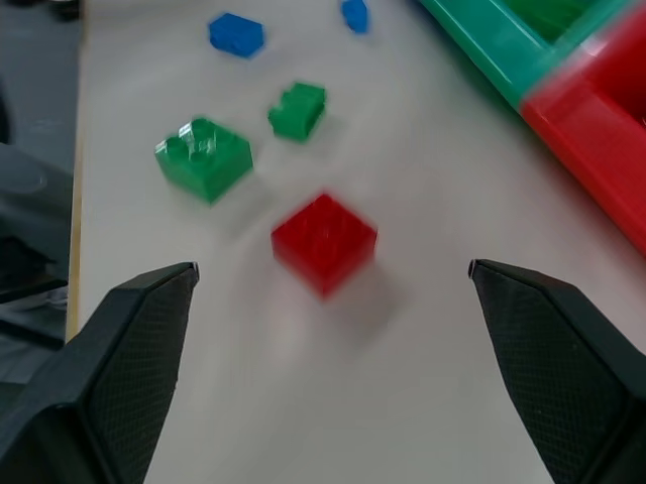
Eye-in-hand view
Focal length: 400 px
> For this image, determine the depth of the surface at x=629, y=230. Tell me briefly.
I'd estimate 16.0 centimetres.
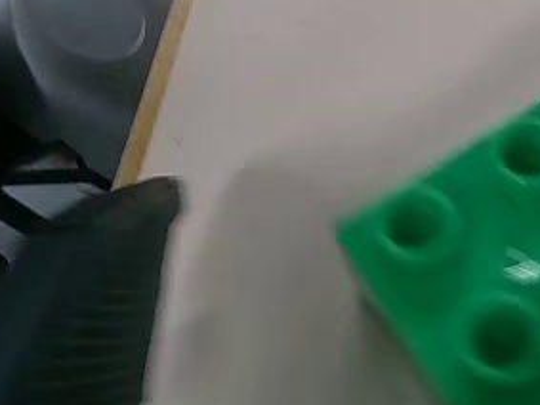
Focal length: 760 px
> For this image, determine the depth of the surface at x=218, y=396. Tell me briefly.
I'd estimate 9.6 centimetres.
